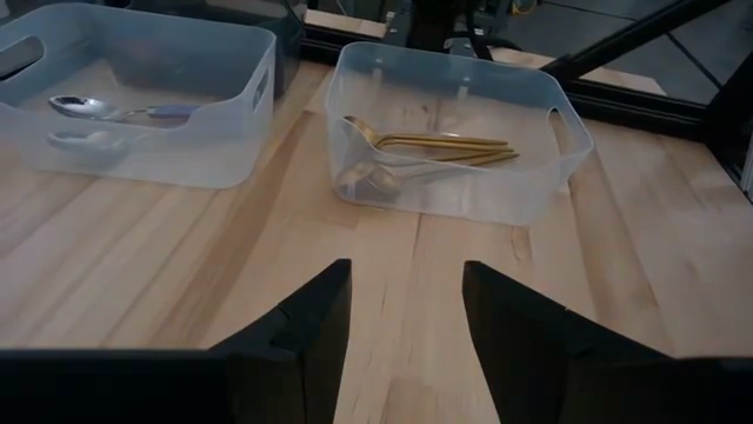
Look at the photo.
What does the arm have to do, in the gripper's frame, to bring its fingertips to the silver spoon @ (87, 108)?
Left: 26.1 cm; up: 3.1 cm; forward: 23.7 cm.
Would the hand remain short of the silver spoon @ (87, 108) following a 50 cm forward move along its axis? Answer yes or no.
No.
